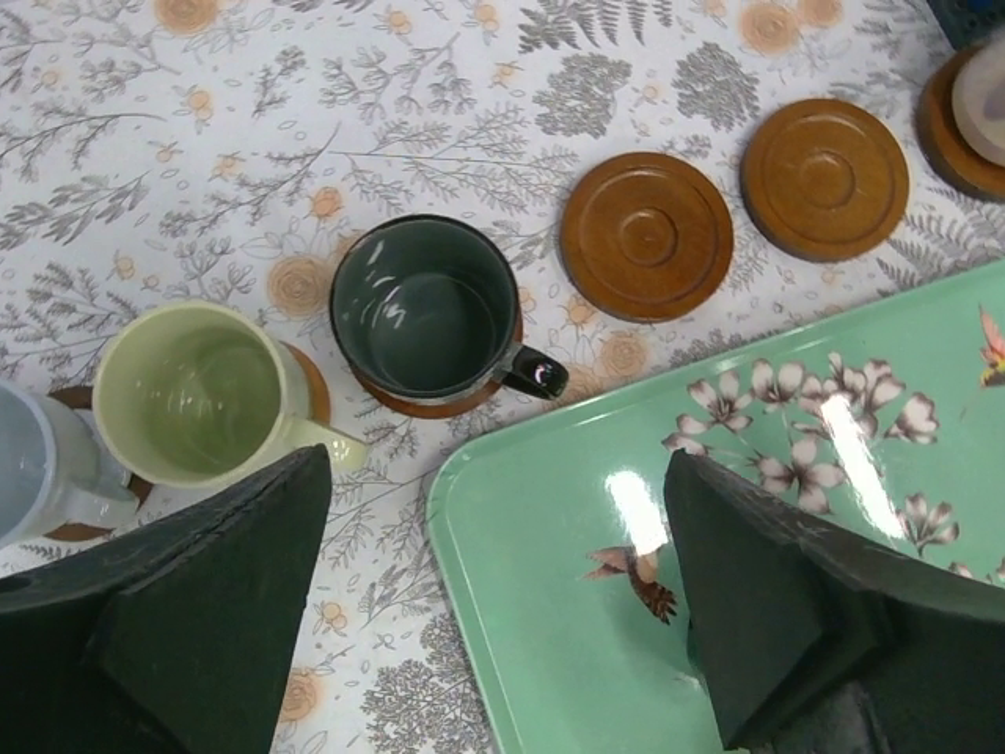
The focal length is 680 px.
The width across the tan coaster near (823, 157) works out to 4.4 inches.
In camera coordinates, the green tray has a depth of 16.5 inches.
From the green tray near (949, 486) to the tan coaster near (823, 157) it is 8.8 inches.
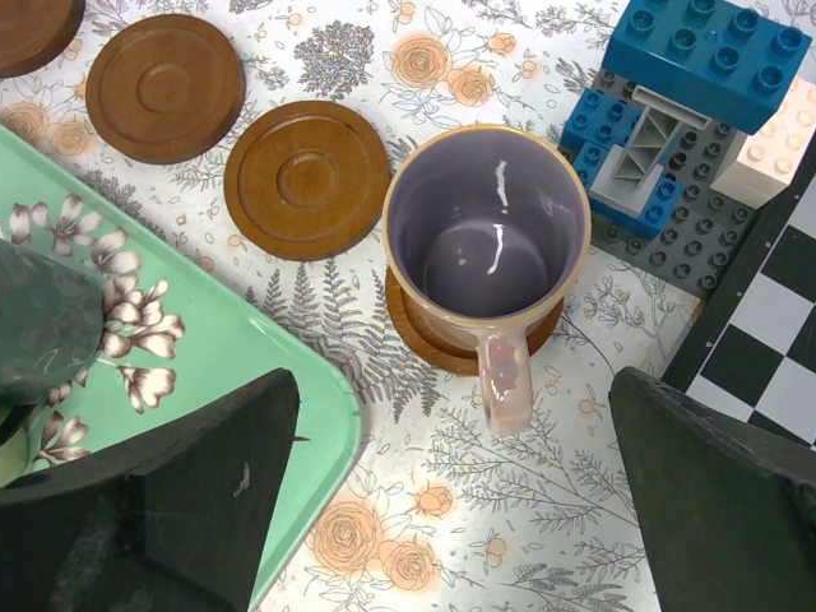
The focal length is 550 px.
The width across the dark coaster near (167, 73) works out to 4.2 inches.
In camera coordinates, the reddish coaster near (3, 37) has a depth of 15.5 inches.
From the dark coaster near (167, 73) to the reddish coaster near (3, 37) it is 5.0 inches.
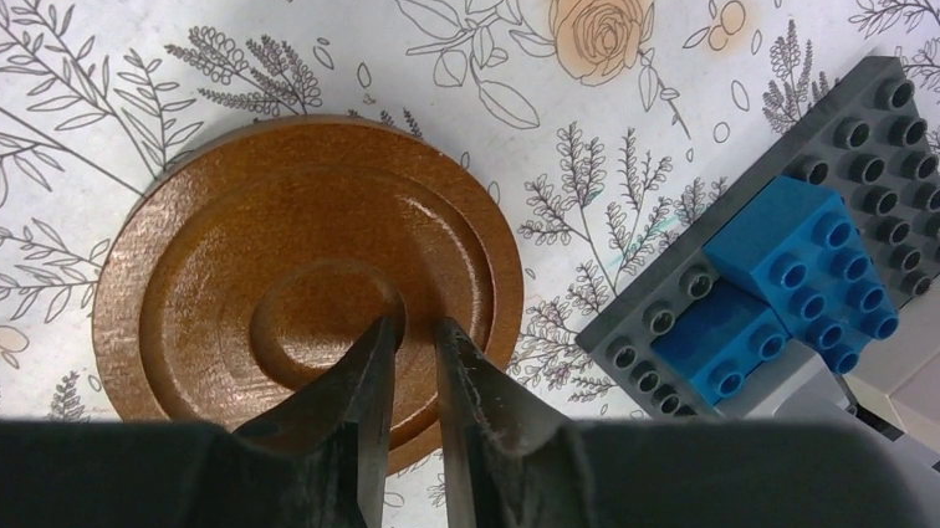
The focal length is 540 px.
The width across the blue block near (725, 336) works out to 1.3 inches.
In camera coordinates, the blue block near (725, 336) has a depth of 6.3 inches.
